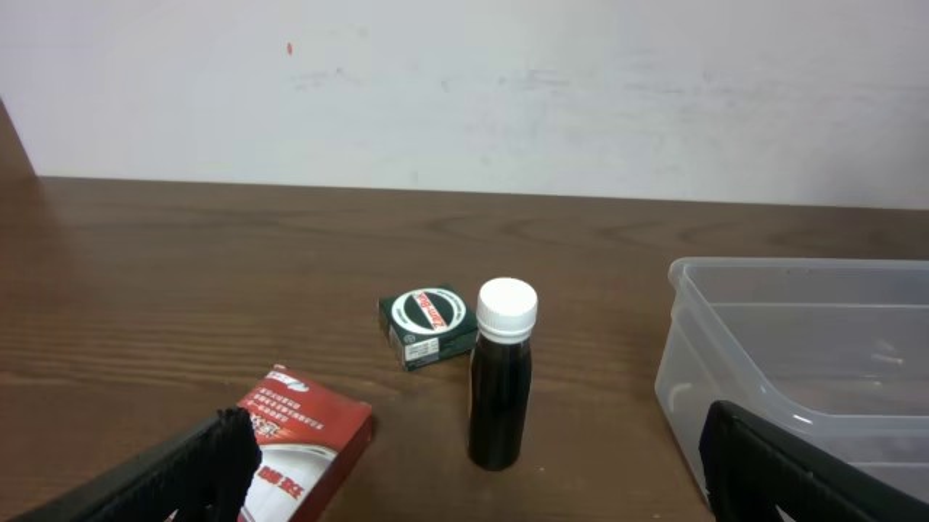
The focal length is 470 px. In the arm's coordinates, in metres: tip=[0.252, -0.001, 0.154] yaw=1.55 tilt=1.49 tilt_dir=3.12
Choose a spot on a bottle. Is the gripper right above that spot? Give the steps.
Bottle: at (508, 302)
Where the gripper would land: below the image
Gap right in the image ≈ 0.023 m
Gap up in the image ≈ 0.123 m
Image right, in the arm's axes = (cos(yaw), sin(yaw)) = (cos(1.55), sin(1.55)) = (0.021, 1.000)
Image up, in the arm's axes = (-sin(yaw), cos(yaw)) = (-1.000, 0.021)
Move = gap right × image right + gap up × image up = 0.023 × (0.021, 1.000) + 0.123 × (-1.000, 0.021) = (-0.123, 0.026) m
New position = tip + move = (0.252, -0.001) + (-0.123, 0.026) = (0.129, 0.025) m
Distance to move = √((-0.123)² + 0.026²) = 0.126 m
Lined up (within 0.02 m)? 0.126 ≥ 0.02, so no
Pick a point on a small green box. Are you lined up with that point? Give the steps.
Small green box: at (427, 316)
Where the gripper would land: below the image
Gap right in the image ≈ -0.022 m
Gap up in the image ≈ 0.217 m
Image right, in the arm's axes = (cos(yaw), sin(yaw)) = (cos(1.55), sin(1.55)) = (0.021, 1.000)
Image up, in the arm's axes = (-sin(yaw), cos(yaw)) = (-1.000, 0.021)
Move = gap right × image right + gap up × image up = -0.022 × (0.021, 1.000) + 0.217 × (-1.000, 0.021) = (-0.217, -0.017) m
New position = tip + move = (0.252, -0.001) + (-0.217, -0.017) = (0.035, -0.018) m
Distance to move = √((-0.217)² + (-0.017)²) = 0.218 m
Lined up (within 0.02 m)? 0.218 ≥ 0.02, so no
